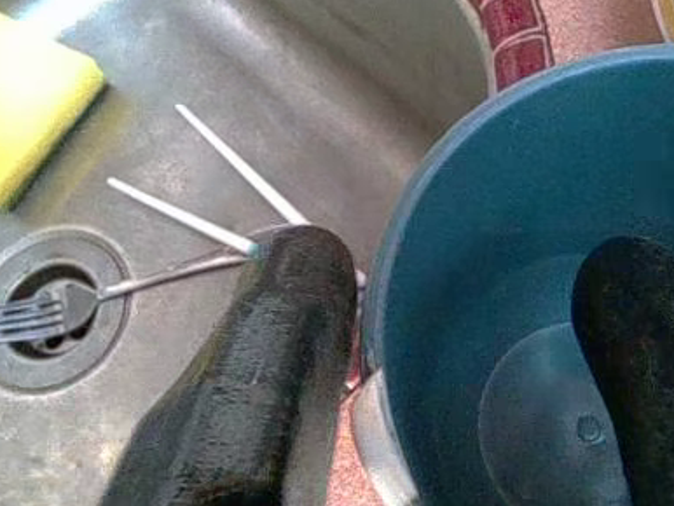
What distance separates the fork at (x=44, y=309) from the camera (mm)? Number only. 383
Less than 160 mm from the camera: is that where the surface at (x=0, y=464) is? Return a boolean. false
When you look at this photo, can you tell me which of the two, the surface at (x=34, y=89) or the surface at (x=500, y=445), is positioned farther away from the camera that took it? surface at (x=34, y=89)
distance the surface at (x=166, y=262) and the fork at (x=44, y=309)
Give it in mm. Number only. 68
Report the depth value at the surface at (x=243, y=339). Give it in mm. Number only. 74
